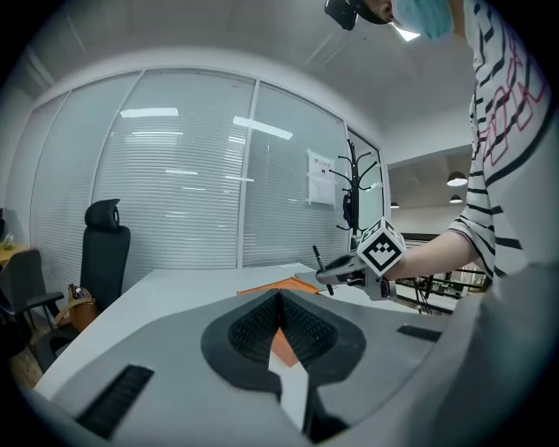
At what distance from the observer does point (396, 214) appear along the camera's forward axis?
8.925 ft

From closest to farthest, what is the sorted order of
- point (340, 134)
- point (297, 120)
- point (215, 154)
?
point (215, 154), point (297, 120), point (340, 134)

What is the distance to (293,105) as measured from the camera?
105.3cm

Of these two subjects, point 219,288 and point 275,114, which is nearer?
point 219,288

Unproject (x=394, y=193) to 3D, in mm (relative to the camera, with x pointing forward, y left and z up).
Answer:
(2561, -2710, 708)

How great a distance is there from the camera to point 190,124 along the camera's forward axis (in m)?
0.704

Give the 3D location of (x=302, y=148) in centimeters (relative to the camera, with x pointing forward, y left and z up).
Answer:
(108.0, -19.8, 66.0)

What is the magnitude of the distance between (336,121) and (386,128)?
143.9 centimetres

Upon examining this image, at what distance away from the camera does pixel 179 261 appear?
2.314 ft

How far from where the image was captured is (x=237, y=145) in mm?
850

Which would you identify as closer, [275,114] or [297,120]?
[275,114]

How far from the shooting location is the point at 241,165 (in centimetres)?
86.4

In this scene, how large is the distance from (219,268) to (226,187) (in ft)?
1.760

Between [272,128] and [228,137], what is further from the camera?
[272,128]

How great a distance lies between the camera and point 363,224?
1.556 m

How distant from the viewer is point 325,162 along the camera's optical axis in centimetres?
117.8

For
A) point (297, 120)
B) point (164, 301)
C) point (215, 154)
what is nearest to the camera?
point (164, 301)

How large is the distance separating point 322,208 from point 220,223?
0.848 metres

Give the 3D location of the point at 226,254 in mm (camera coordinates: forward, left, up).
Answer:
(830, 345, -206)

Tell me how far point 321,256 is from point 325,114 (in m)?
1.557

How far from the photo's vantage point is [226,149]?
2.691ft

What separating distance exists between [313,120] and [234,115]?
788mm

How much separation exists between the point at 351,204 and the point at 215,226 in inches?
39.52
